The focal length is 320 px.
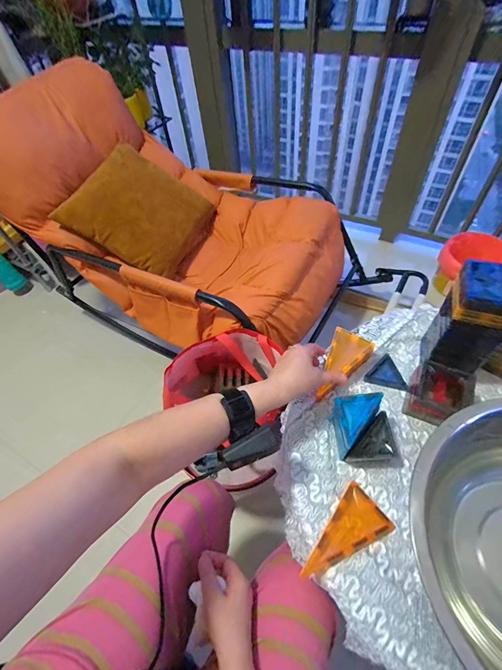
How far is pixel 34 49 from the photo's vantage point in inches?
60.32

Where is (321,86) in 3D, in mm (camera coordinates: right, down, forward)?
(291, -1032, 1336)

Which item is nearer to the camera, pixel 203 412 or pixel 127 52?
pixel 203 412

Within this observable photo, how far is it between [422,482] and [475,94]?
1303 mm

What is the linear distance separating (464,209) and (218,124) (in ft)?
4.293

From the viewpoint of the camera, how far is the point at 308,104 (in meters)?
1.420

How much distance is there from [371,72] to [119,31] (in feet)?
3.540

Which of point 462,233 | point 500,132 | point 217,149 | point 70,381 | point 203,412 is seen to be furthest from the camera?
point 70,381

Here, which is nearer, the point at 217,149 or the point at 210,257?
the point at 210,257

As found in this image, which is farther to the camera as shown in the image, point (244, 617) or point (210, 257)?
point (210, 257)

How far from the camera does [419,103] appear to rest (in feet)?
3.918

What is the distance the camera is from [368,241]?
1.661 meters

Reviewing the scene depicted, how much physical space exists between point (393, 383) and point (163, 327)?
2.299ft

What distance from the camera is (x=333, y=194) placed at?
1427mm

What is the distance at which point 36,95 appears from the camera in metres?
0.966

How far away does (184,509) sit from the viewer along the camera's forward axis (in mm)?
540

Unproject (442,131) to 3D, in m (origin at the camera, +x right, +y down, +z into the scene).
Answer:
(0.708, -0.752, 1.192)

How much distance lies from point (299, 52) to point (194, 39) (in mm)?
463

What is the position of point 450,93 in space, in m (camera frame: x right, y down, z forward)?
(0.690, -0.836, 1.113)

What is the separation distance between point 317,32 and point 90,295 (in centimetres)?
156.8

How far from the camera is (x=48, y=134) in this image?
1.034 m

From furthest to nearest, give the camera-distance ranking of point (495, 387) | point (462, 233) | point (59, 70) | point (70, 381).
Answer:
point (70, 381) → point (462, 233) → point (59, 70) → point (495, 387)

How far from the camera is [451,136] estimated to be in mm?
1195
